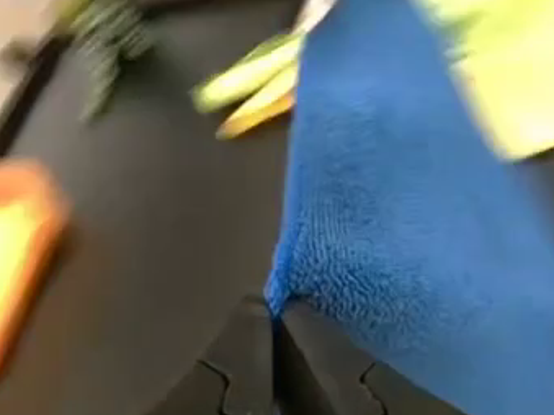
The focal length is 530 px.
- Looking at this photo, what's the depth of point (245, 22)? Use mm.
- 631 mm
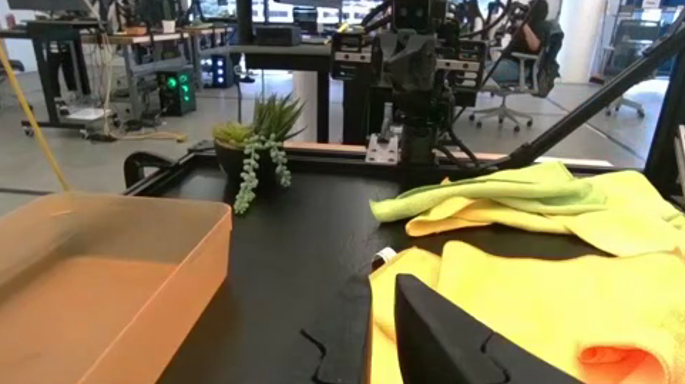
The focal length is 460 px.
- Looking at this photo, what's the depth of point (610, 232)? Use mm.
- 510 mm
